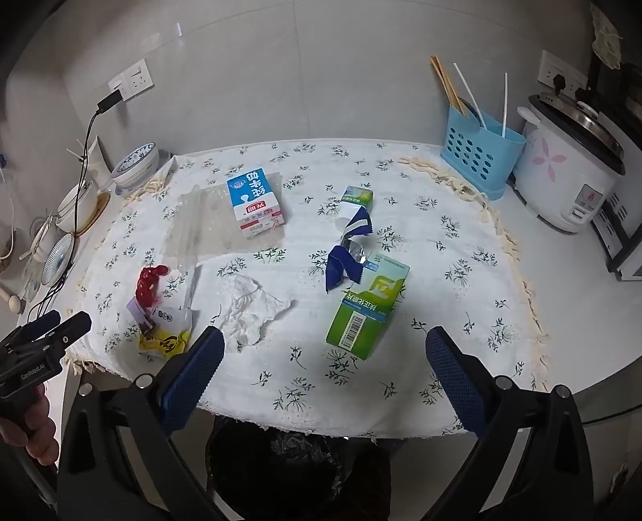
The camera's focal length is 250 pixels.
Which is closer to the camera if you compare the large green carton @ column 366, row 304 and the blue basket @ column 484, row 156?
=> the large green carton
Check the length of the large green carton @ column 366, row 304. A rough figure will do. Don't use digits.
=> eleven centimetres
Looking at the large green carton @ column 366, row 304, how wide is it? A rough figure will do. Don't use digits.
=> five centimetres
